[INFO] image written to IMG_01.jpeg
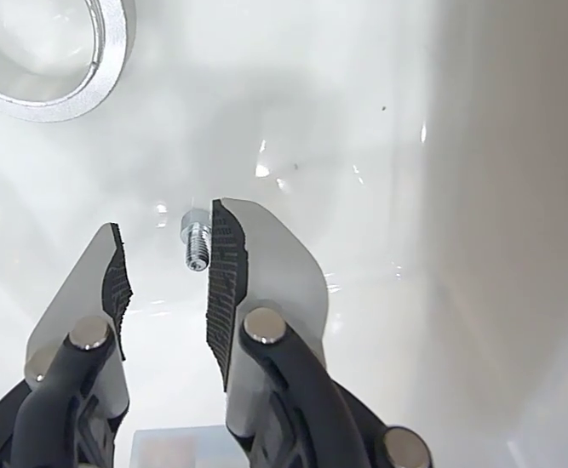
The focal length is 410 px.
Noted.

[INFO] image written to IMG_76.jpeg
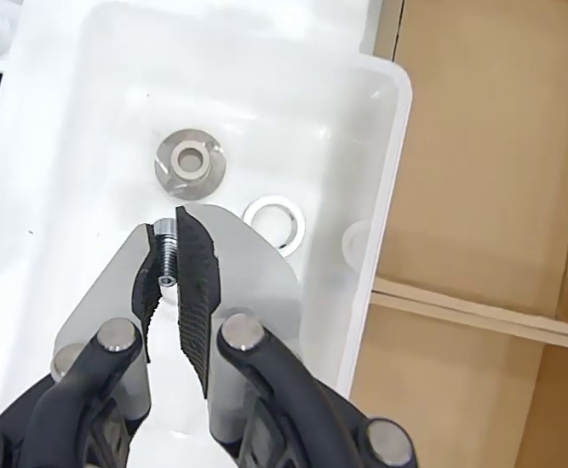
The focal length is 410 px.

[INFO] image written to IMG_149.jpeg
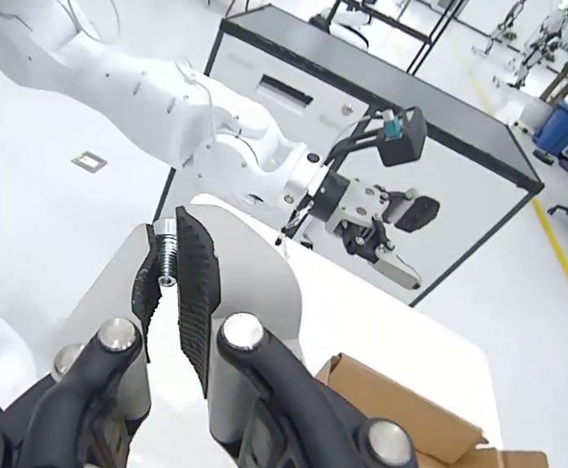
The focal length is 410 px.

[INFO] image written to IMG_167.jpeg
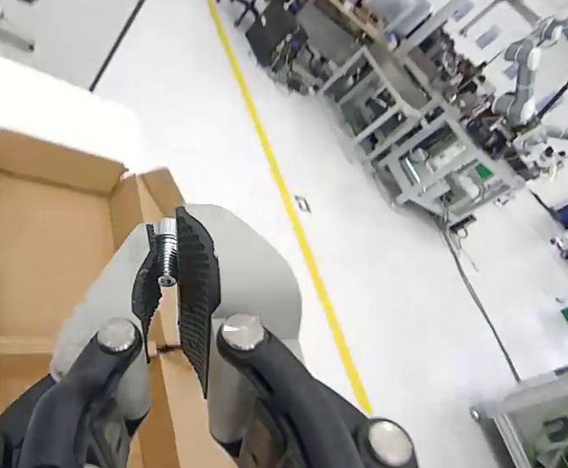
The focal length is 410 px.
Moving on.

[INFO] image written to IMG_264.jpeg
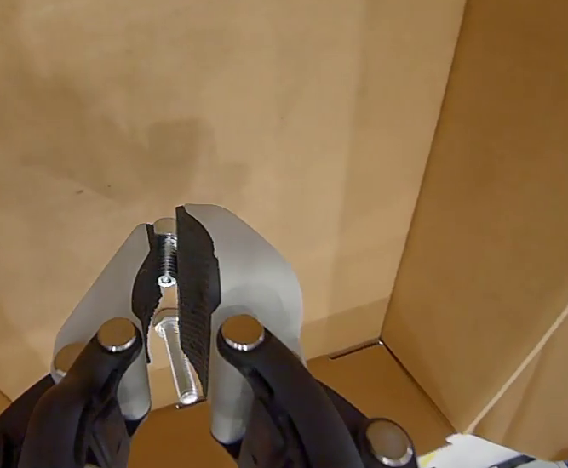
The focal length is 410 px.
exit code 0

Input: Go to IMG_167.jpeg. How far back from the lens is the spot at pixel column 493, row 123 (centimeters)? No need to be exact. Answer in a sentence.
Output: The camera is separated from the spot at pixel column 493, row 123 by 416 centimeters.
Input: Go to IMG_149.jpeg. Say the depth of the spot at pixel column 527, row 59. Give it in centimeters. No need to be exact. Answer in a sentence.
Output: The distance from the camera to the spot at pixel column 527, row 59 is 628 centimeters.
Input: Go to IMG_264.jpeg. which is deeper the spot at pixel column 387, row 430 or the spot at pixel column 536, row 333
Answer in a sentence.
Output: Checking the spot at pixel column 387, row 430 against the spot at pixel column 536, row 333, the farther from the camera turns out to be the spot at pixel column 536, row 333.
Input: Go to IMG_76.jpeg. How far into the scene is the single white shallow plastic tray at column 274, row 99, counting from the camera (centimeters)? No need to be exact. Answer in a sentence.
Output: The depth at the single white shallow plastic tray at column 274, row 99 is 32 centimeters.
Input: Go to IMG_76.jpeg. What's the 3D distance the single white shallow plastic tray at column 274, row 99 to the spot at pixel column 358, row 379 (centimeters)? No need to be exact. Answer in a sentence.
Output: The estimated distance from the spot at pixel column 358, row 379 to the single white shallow plastic tray at column 274, row 99 is 23 centimeters.
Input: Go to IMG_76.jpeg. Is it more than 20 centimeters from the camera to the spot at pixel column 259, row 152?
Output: yes
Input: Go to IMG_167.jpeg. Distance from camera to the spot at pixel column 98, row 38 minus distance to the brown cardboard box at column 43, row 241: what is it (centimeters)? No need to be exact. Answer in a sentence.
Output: The spot at pixel column 98, row 38 is farther from the camera than the brown cardboard box at column 43, row 241 by 44 centimeters.
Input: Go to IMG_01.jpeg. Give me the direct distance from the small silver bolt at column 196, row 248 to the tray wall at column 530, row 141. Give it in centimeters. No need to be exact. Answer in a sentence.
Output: The segment joining the small silver bolt at column 196, row 248 and the tray wall at column 530, row 141 has a length of 9 centimeters.
